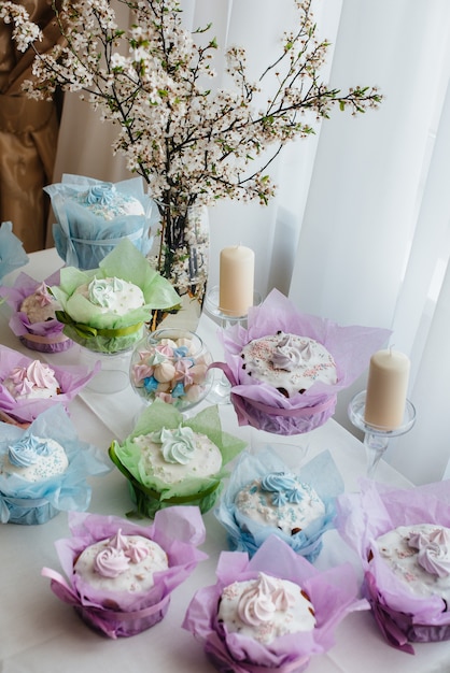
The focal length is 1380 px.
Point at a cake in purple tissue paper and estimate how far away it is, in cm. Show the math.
Position in the image: (299, 361)
Opposite edges: (230, 383), (390, 333)
Size in the image = sqrt((390 - 230)**2 + (383 - 333)**2) = 168 px
True size ~ 23.0 cm
Distance from the camera = focal length * true size / size in the image = 1380 * 23.0 / 168 = 188.9 cm
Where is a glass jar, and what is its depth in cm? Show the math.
Position in the image: (171, 368)
Opposite edges: (134, 351), (210, 385)
Size in the image = sqrt((210 - 134)**2 + (385 - 351)**2) = 83 px
True size ~ 11.9 cm
Distance from the camera = focal length * true size / size in the image = 1380 * 11.9 / 83 = 197.9 cm
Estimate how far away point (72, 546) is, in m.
1.71
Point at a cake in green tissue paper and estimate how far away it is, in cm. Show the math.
Position in the image: (176, 458)
Opposite edges: (122, 472), (244, 442)
Size in the image = sqrt((244 - 122)**2 + (472 - 442)**2) = 126 px
True size ~ 17.0 cm
Distance from the camera = focal length * true size / size in the image = 1380 * 17.0 / 126 = 186.2 cm
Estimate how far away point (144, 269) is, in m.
2.08
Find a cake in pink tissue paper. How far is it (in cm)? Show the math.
Position in the image: (286, 645)
Opposite edges: (187, 630), (357, 587)
Size in the image = sqrt((357 - 187)**2 + (630 - 587)**2) = 175 px
True size ~ 20.8 cm
Distance from the camera = focal length * true size / size in the image = 1380 * 20.8 / 175 = 164.0 cm
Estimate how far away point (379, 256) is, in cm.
225.9
